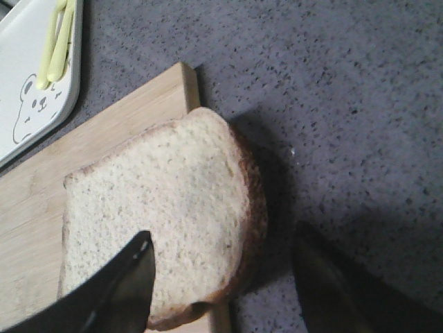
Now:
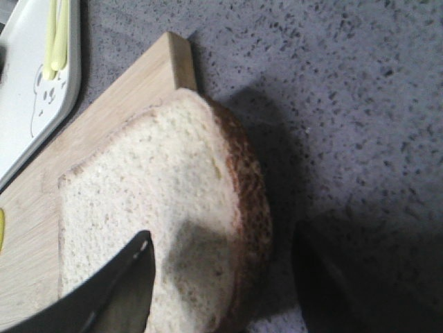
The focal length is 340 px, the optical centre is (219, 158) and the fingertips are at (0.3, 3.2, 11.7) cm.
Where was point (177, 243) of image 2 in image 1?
[192, 225]
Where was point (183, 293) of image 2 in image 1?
[196, 263]
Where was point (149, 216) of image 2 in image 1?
[165, 206]
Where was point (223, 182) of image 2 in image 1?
[235, 178]
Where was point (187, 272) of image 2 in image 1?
[201, 248]
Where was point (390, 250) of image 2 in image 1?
[350, 234]
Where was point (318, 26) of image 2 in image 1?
[305, 73]
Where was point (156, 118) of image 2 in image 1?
[176, 129]
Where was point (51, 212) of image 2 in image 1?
[42, 211]
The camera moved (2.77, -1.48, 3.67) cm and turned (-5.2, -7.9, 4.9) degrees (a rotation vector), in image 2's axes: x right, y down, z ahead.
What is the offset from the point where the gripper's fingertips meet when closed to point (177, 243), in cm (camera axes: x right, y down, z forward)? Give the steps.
Same point in image 1: (192, 225)
Lens distortion: small
With the camera's turn undone = (192, 225) rotated by (5.2, 7.9, -4.9) degrees = (243, 193)
Shift in x = 243 - 177 = 66 px
Pixels from centre = 243 - 219 = 24 px
Depth = (focal length × move right - pixels from centre × move ahead) / shift = (340 × 2.77 - 24 × 3.67) / 66 = (941.8 - 88.08) / 66 = 853.72 / 66 = 12.9 cm
Right of the camera = (x - centre x) × depth / focal length = (177 - 219) × 12.9 / 340 = -1.6 cm
Down from the camera = (y - centre y) × depth / focal length = (243 - 158) × 12.9 / 340 = 3.2 cm
From the fingertips = (right, down, depth) - fingertips = (-1.6, 3.2, 12.9) - (0.3, 3.2, 11.7) = (-1.9, 0.0, 1.2) cm
Between the fingers? maybe
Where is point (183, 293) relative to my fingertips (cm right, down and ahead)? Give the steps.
Same point in image 1: (196, 263)
Lens distortion: small
With the camera's turn undone = (196, 263) rotated by (5.2, 7.9, -4.9) degrees = (250, 230)
Shift in x = 250 - 183 = 67 px
Pixels from centre = 250 - 219 = 31 px
Depth = (focal length × move right - pixels from centre × move ahead) / shift = (340 × 2.77 - 31 × 3.67) / 67 = (941.8 - 113.77) / 67 = 828.03 / 67 = 12.4 cm
Right of the camera = (x - centre x) × depth / focal length = (183 - 219) × 12.4 / 340 = -1.3 cm
Down from the camera = (y - centre y) × depth / focal length = (293 - 158) × 12.4 / 340 = 4.9 cm
From the fingertips = (right, down, depth) - fingertips = (-1.3, 4.9, 12.4) - (0.3, 3.2, 11.7) = (-1.6, 1.7, 0.7) cm
Between the fingers? maybe
